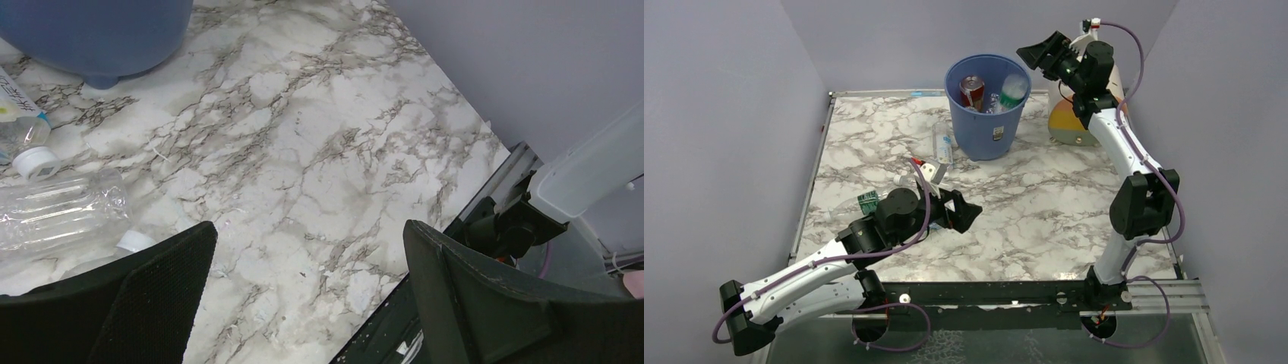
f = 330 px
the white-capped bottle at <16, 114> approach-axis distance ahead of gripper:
0.147 metres
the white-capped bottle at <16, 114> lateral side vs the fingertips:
Left
